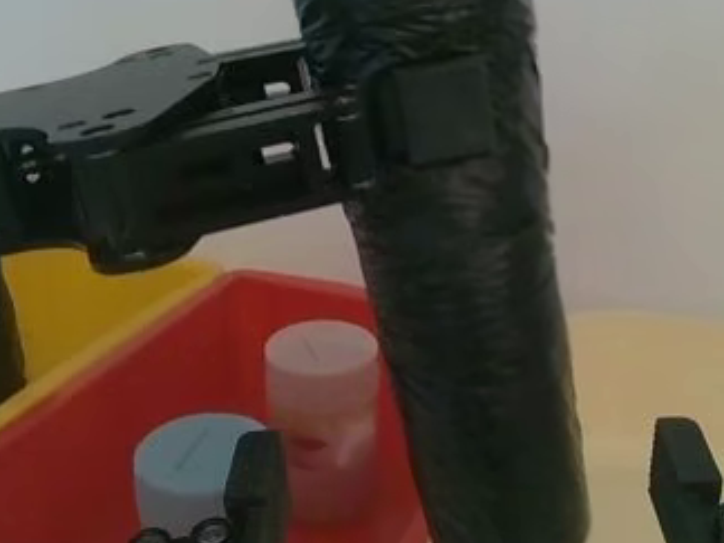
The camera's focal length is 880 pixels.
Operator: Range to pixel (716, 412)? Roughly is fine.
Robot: 16 in
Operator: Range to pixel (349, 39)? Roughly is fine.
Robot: 6 in
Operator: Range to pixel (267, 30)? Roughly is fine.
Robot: 19 in
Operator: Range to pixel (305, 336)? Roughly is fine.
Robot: 14 in
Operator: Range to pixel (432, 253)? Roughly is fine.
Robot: 6 in
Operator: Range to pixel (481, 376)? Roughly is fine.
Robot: 7 in
